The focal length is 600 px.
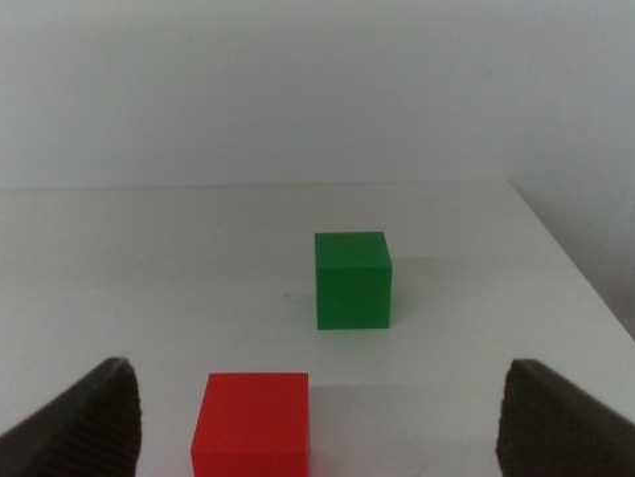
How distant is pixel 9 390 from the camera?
36.4 centimetres

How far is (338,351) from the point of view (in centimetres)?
39.6

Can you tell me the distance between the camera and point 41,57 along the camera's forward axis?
1.937 ft

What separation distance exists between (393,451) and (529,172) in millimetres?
444

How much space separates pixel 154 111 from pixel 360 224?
24.8 cm

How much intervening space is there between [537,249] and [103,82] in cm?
44.7

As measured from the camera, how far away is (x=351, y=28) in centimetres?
59.3

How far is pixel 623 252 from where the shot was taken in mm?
708

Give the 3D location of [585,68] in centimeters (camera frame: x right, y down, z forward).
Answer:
(26.9, -17.1, 62.2)

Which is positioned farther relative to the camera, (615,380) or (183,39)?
(183,39)

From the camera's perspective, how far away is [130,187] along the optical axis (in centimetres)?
65.6

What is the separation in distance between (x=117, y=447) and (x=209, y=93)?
0.549 m

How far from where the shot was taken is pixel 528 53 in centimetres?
61.3

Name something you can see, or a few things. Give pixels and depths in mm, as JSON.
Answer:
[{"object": "red cube", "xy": [253, 423], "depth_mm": 266}, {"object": "green cube", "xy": [353, 280], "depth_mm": 398}]

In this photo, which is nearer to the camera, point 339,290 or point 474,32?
point 339,290

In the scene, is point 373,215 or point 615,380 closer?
point 615,380

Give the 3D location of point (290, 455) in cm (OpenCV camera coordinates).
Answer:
(-1.2, 9.2, 25.4)

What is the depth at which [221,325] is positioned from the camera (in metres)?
0.425
